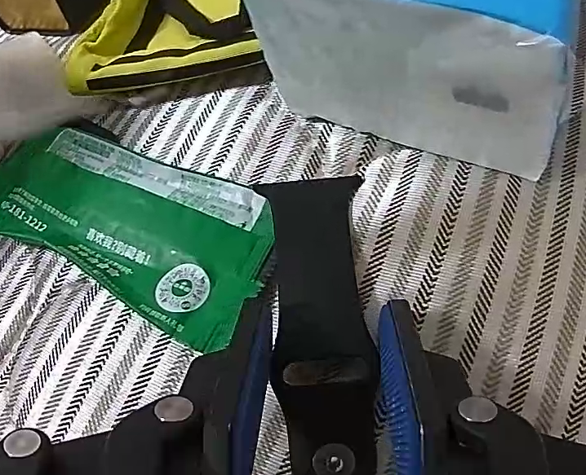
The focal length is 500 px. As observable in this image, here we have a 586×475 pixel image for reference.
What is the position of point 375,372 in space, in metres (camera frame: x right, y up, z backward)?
(0.019, -0.033, -0.118)

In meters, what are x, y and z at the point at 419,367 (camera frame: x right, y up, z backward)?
(0.024, -0.026, -0.094)

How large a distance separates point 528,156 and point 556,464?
3.49 inches

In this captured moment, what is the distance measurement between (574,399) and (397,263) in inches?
2.42

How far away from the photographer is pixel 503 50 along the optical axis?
102 millimetres

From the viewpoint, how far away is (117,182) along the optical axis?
17.1 cm

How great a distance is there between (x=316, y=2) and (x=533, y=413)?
0.118 m

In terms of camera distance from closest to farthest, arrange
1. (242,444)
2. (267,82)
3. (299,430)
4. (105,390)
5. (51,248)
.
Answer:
(242,444), (299,430), (105,390), (51,248), (267,82)

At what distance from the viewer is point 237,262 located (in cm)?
14.7

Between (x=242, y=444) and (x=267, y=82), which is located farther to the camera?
(x=267, y=82)

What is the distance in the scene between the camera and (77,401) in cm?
13.6

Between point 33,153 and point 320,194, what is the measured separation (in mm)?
123

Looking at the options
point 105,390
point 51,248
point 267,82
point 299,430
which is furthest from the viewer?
point 267,82

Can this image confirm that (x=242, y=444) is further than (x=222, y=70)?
No

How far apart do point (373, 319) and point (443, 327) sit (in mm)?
19

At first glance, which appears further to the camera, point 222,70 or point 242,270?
point 222,70

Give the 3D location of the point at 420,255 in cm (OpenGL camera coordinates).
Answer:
(3.5, -0.5, -13.7)

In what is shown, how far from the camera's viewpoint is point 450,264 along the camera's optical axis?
0.440ft

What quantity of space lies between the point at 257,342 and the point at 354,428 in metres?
0.033

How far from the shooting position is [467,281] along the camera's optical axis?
0.130 meters

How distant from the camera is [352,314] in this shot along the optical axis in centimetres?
12.8

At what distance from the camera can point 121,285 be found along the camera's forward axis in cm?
15.0

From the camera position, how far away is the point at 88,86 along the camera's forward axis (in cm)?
18.4
